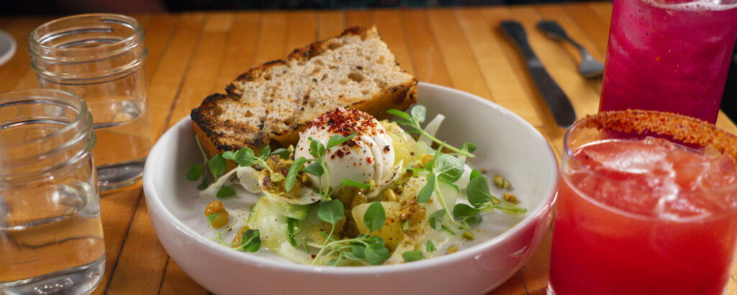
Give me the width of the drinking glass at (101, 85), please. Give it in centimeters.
5.9 cm

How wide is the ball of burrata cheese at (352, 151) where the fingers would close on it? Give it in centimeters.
4.8 cm

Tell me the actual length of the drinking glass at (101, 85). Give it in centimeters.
10.2 cm

